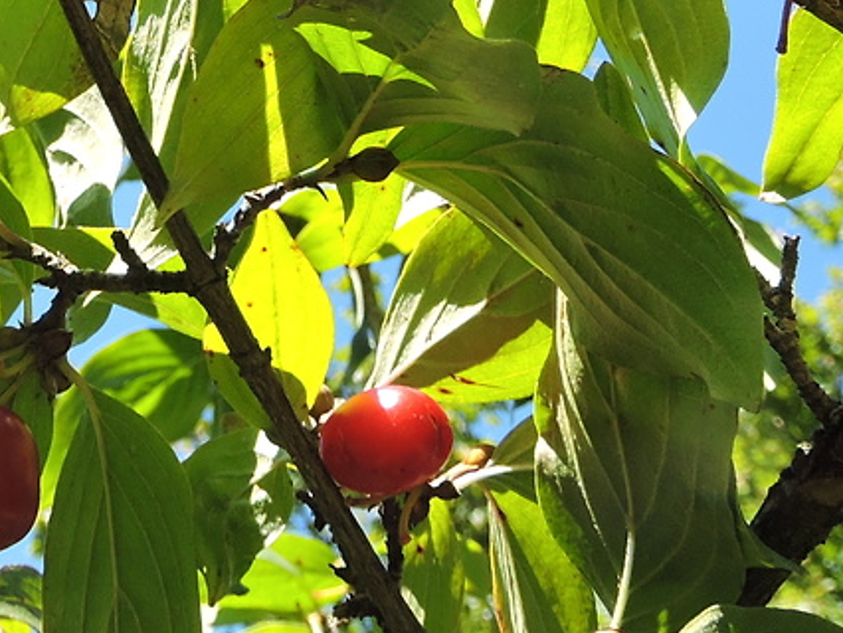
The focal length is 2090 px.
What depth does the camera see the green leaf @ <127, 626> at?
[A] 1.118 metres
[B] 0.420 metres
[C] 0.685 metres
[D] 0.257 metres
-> [D]
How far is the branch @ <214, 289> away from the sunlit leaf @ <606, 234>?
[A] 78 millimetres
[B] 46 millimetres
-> [B]
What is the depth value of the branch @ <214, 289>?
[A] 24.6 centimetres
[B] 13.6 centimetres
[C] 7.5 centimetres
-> [A]
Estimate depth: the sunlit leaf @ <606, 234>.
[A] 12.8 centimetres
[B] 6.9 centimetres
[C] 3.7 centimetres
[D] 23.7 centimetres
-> [D]
